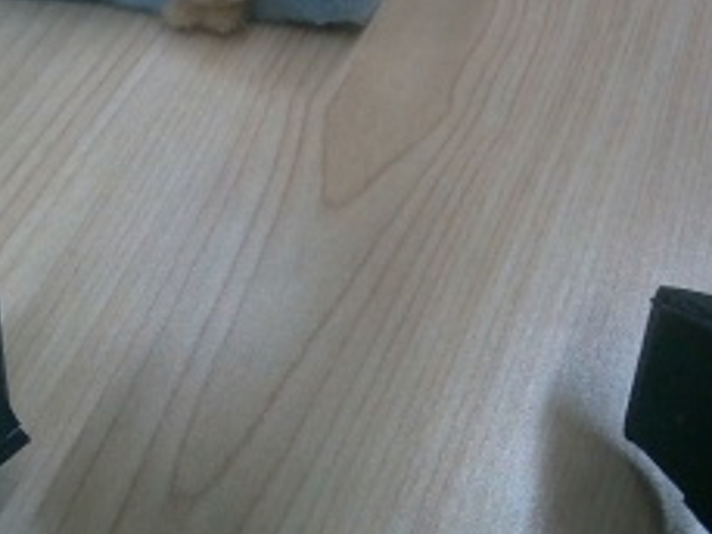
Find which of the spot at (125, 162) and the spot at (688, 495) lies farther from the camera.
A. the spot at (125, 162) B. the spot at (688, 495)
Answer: A
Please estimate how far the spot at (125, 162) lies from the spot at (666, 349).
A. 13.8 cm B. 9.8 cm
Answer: B
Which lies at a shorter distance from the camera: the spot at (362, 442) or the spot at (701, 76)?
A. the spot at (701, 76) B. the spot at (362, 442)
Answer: B
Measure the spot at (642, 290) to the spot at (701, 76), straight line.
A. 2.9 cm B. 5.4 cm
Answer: B
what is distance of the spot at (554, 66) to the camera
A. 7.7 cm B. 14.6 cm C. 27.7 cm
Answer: B
